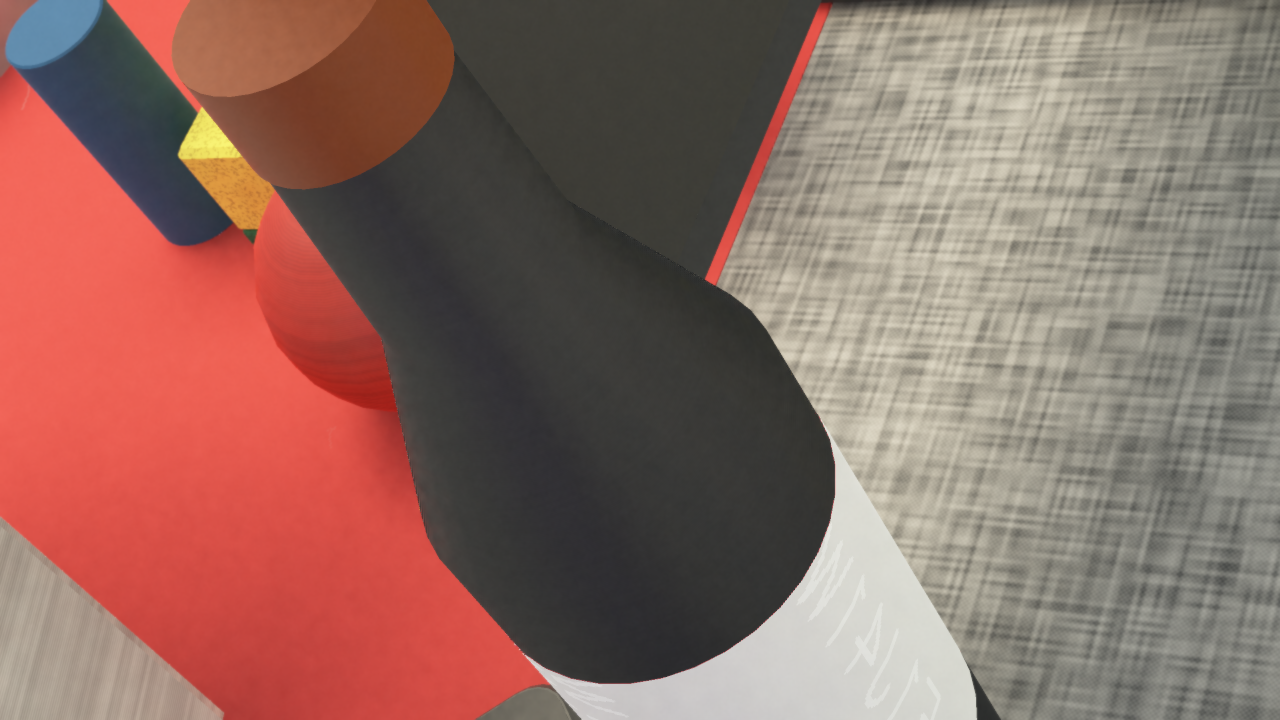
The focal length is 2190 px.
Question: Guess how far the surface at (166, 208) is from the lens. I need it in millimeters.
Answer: 614

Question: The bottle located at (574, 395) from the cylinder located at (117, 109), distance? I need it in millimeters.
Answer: 327

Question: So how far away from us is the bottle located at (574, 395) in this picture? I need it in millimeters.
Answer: 296

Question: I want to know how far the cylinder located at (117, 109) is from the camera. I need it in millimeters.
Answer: 586

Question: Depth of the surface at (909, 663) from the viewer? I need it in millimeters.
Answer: 360

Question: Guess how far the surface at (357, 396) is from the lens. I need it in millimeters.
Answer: 519

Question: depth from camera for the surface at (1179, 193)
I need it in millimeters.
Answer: 493

